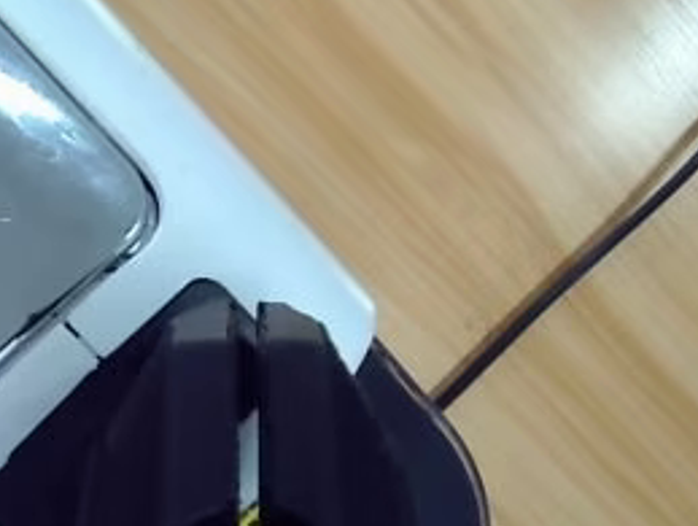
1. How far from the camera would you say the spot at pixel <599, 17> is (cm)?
42.7cm
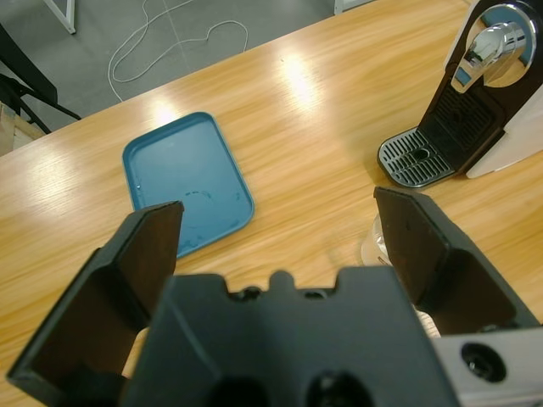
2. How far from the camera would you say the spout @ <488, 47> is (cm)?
19.8cm
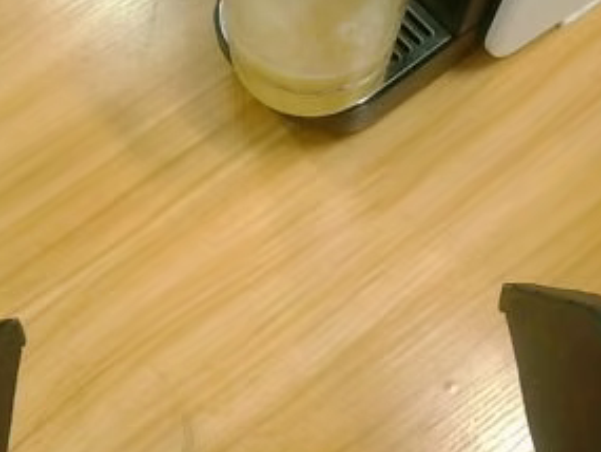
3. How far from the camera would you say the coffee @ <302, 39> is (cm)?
22.8cm
